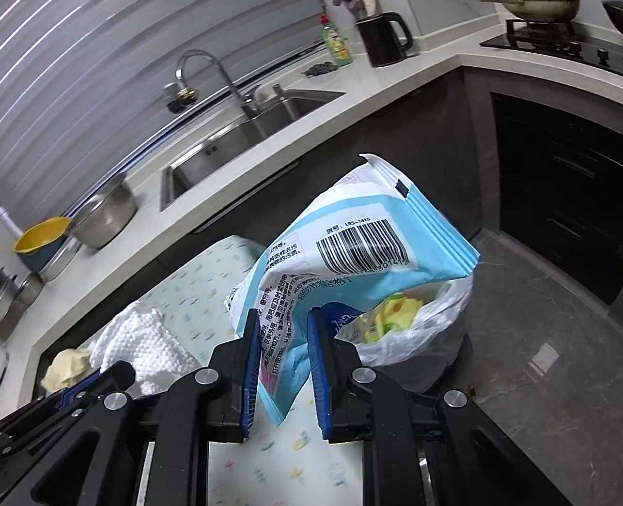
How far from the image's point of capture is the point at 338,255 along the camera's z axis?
0.353 feet

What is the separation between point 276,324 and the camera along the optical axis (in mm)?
122

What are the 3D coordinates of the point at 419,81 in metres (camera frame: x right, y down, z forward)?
(0.299, -0.453, 0.674)

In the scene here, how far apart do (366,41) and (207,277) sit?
2.786 feet

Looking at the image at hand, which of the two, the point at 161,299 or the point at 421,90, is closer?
the point at 161,299

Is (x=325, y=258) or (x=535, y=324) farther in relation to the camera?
(x=535, y=324)

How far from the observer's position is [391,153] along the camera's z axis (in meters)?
0.763

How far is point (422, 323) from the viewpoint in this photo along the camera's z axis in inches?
11.44

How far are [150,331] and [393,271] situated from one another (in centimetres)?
16.6

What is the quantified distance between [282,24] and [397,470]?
1.356 m

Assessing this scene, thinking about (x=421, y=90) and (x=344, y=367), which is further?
(x=421, y=90)

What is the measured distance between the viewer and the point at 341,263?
108 mm

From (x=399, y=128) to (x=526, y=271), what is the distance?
2.594 ft

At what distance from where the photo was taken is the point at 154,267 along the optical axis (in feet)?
2.043

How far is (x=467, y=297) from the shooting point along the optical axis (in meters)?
0.294

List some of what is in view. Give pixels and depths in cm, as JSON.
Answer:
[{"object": "bin", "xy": [424, 327], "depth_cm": 28.8}]

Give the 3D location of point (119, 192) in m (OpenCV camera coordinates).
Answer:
(-0.535, -0.168, 0.706)

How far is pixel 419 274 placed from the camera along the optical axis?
0.330 ft
